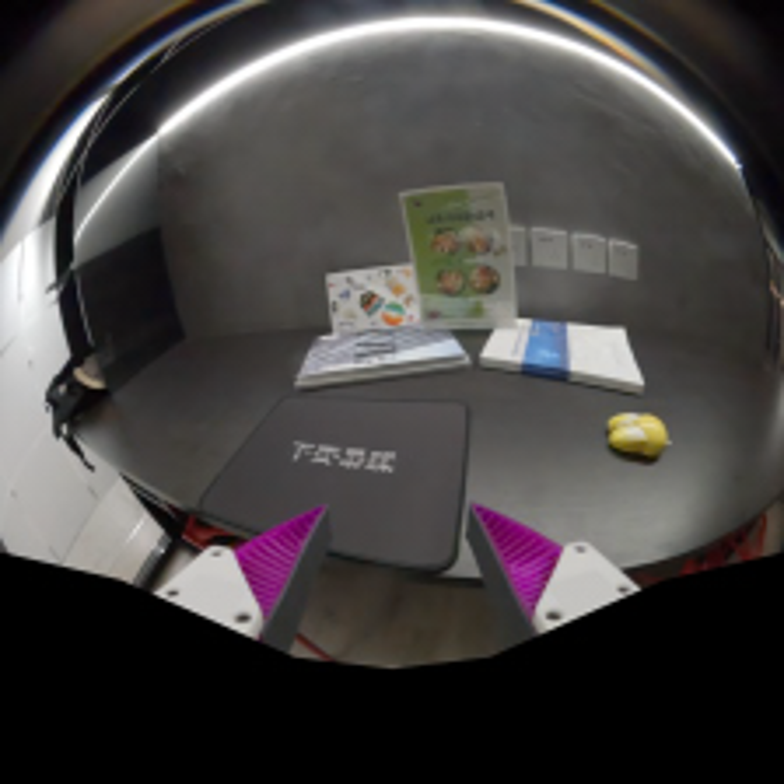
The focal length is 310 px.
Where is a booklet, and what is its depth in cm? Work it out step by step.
Pixel: (379, 351)
Edges: (303, 364), (459, 343)
Apparent size = √((459 − 303)² + (364 − 343)²) = 157 px
Physical size ≈ 30.6 cm
Distance from the camera = focal length × physical size / apparent size = 310 × 30.6 / 157 = 60.4 cm
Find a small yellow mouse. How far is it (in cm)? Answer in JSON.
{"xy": [635, 435], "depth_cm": 27.7}
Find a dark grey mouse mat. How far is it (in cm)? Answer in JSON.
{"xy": [344, 481], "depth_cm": 32.0}
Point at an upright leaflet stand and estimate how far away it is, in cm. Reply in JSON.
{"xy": [453, 253], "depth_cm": 57.5}
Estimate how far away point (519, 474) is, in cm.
30.2
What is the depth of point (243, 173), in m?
0.619
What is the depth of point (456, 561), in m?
0.229
